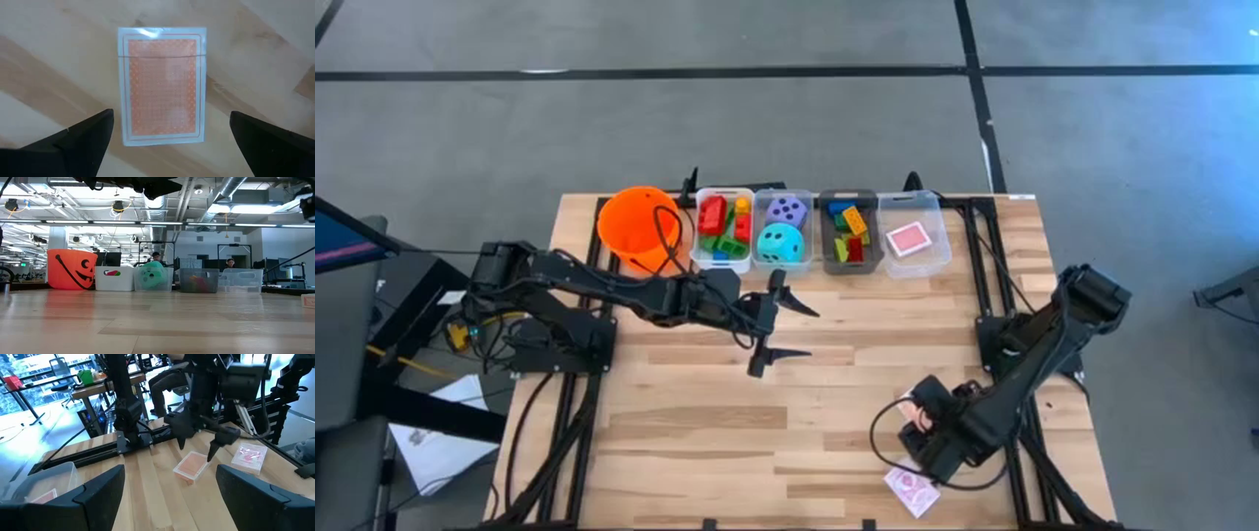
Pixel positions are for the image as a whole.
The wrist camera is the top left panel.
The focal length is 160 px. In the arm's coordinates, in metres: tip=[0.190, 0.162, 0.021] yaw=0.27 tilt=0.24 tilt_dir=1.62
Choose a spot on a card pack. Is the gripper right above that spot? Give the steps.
Card pack: at (162, 84)
Spot straight below the gripper: (170, 110)
Gap right in the image ≈ -0.006 m
Gap up in the image ≈ 0.019 m
Image right, in the arm's axes = (cos(yaw), sin(yaw)) = (cos(0.27), sin(0.27)) = (0.964, 0.267)
Image up, in the arm's axes = (-sin(yaw), cos(yaw)) = (-0.267, 0.964)
Move = gap right × image right + gap up × image up = -0.006 × (0.964, 0.267) + 0.019 × (-0.267, 0.964) = (-0.011, 0.017) m
New position = tip + move = (0.190, 0.162) + (-0.011, 0.017) = (0.179, 0.179) m
Distance to move = √((-0.011)² + 0.017²) = 0.02025 m
Lined up (within 0.02 m)? 0.02025 ≥ 0.02, so no
